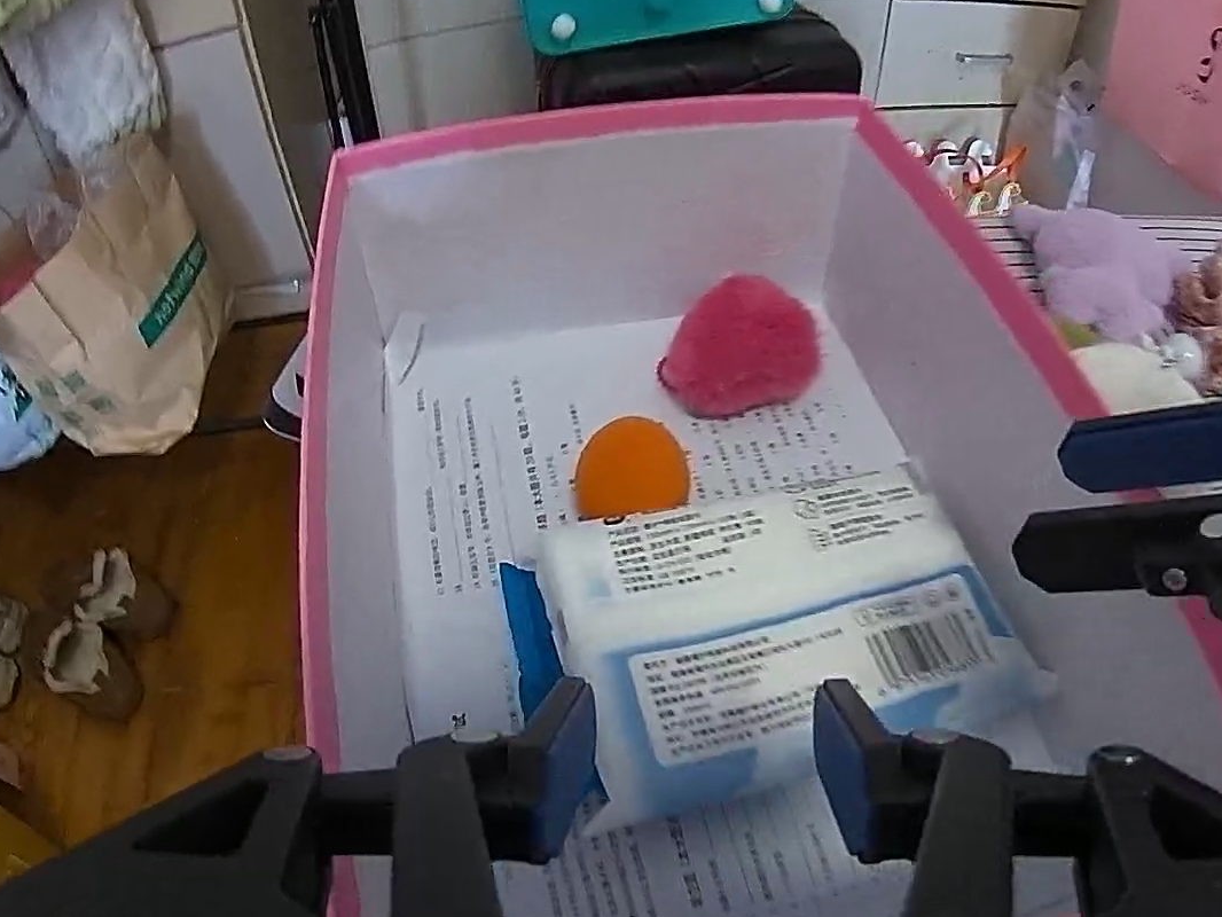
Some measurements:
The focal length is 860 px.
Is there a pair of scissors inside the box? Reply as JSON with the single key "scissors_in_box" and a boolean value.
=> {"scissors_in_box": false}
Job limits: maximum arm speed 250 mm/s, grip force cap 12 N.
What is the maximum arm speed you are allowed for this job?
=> My maximum arm speed for this job is 250 mm/s.
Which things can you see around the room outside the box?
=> I can see a paper bag, a pair of shoes, a purple plush toy, a set of white drawers and a teal object on top of something black.
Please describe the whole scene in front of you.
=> An open box with a pink rim and pale inner walls sits in front of my gripper, with printed sheets lining its bottom. Inside are a plastic-wrapped pack, a round orange object and a fuzzy pink item. Around it is a cluttered room with a wooden floor.
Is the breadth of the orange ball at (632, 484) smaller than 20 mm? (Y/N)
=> N
